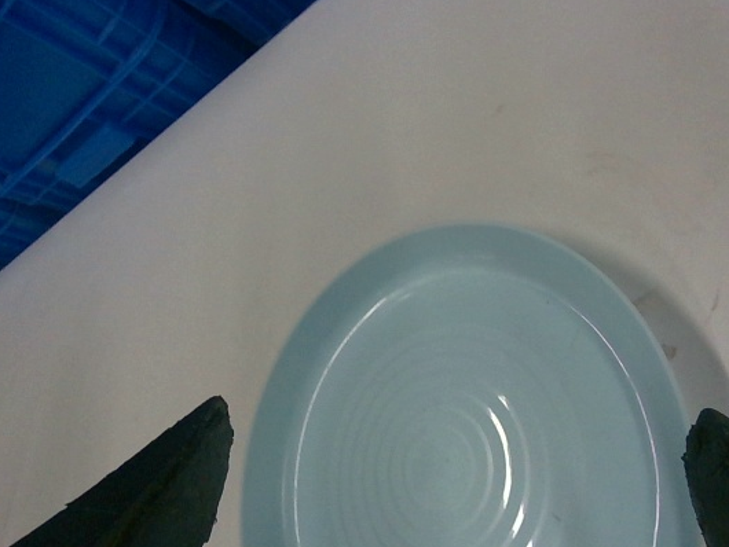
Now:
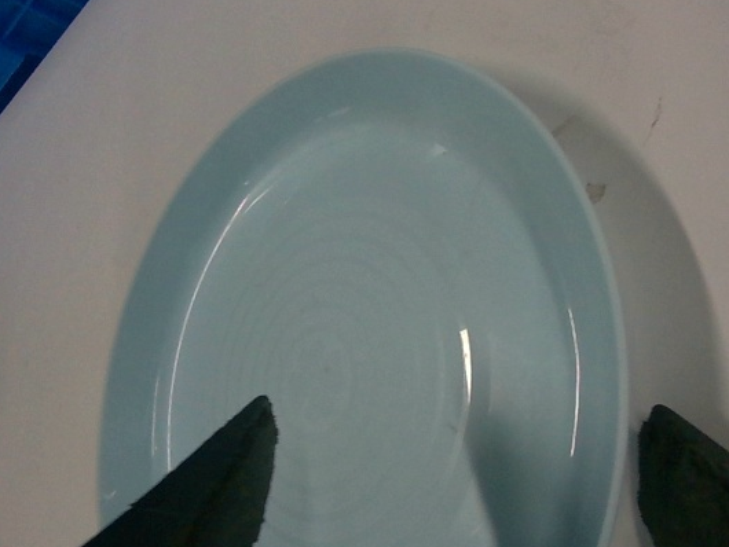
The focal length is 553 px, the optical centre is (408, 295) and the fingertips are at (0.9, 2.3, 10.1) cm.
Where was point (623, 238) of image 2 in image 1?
[690, 389]
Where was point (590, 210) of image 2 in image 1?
[667, 364]
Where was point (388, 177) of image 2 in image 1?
[500, 314]
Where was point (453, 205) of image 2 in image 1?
[556, 345]
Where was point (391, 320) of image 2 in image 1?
[504, 427]
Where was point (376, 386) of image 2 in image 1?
[491, 478]
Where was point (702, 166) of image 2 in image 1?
out of view
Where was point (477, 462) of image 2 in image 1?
out of view
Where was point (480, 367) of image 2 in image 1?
[579, 474]
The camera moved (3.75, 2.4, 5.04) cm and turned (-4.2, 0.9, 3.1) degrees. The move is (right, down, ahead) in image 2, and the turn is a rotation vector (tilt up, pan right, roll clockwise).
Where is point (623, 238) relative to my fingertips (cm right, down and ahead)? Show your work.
Same point in image 1: (690, 389)
Lens distortion: small
With the camera's turn undone = (690, 389) rotated by (4.2, -0.9, -3.1) degrees = (680, 332)
Disparity in y = 332 - 238 = 94 px
Pixels from centre = 332 - 295 = 37 px
Depth = (focal length * move down - pixels from centre * move ahead) / disparity = (553 * 2.4 - 37 * 5.04) / 94 = (1327.2 - 186.48) / 94 = 1140.72 / 94 = 12.1 cm
Right of the camera = (x - centre x) * depth / focal length = (623 - 408) * 12.1 / 553 = 4.7 cm
Down from the camera = (y - centre y) * depth / focal length = (238 - 295) * 12.1 / 553 = -1.2 cm
Offset = (right, down, depth) - fingertips = (4.7, -1.2, 12.1) - (0.9, 2.3, 10.1) = (3.8, -3.5, 2.0) cm
Between the fingers? no
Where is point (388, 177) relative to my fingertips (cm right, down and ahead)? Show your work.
Same point in image 1: (500, 314)
Lens distortion: small
With the camera's turn undone = (500, 314) rotated by (4.2, -0.9, -3.1) degrees = (491, 269)
Disparity in x = 491 - 388 = 103 px
Pixels from centre = 491 - 408 = 83 px
Depth = (focal length * move right - pixels from centre * move ahead) / disparity = (553 * 3.75 - 83 * 5.04) / 103 = (2073.75 - 418.32) / 103 = 1655.43 / 103 = 16.1 cm
Right of the camera = (x - centre x) * depth / focal length = (388 - 408) * 16.1 / 553 = -0.6 cm
Down from the camera = (y - centre y) * depth / focal length = (177 - 295) * 16.1 / 553 = -3.4 cm
Offset = (right, down, depth) - fingertips = (-0.6, -3.4, 16.1) - (0.9, 2.3, 10.1) = (-1.5, -5.7, 6.0) cm
Between the fingers? no
